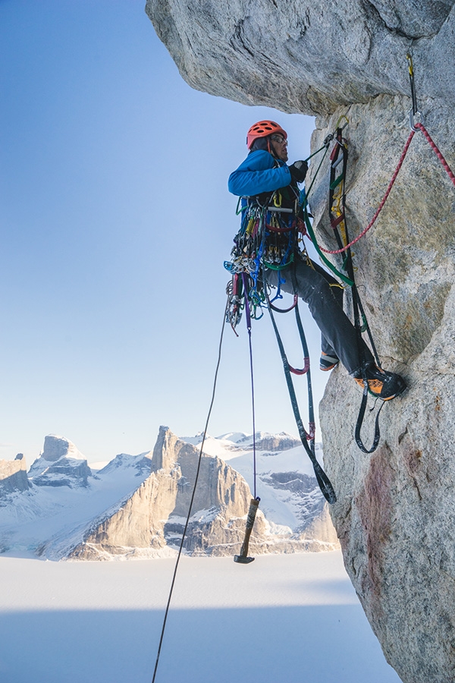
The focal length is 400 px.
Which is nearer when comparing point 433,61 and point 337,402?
point 433,61

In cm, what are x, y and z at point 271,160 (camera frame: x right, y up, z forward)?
(36, 150, 332)

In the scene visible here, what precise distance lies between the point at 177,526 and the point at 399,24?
6579cm

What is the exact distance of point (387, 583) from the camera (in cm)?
277

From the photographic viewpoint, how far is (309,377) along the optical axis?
11.8 ft

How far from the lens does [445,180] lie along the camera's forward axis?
239cm

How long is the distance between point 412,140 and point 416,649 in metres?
3.18

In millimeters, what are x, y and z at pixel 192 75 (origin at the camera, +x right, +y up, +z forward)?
(-382, 2944, 4441)

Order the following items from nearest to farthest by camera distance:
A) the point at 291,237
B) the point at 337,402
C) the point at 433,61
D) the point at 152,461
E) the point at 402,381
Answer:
the point at 433,61
the point at 402,381
the point at 291,237
the point at 337,402
the point at 152,461

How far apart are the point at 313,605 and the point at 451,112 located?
3902 centimetres

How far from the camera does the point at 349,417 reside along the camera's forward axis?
384cm

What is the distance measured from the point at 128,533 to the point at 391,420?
5920cm

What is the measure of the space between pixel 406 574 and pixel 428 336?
5.20ft

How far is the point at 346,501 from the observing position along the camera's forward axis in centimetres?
363

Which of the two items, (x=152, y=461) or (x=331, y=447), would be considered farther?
(x=152, y=461)

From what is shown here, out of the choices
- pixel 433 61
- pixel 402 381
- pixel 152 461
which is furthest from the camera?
pixel 152 461

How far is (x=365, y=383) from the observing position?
2.74m

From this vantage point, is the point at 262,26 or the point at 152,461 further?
the point at 152,461

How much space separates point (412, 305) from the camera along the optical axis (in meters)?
2.87

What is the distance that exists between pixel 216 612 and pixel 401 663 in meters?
35.5

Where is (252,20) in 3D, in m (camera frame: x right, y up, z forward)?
(0.20, 2.50, 3.12)

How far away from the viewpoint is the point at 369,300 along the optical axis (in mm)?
3273

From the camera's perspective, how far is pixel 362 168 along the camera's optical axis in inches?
116
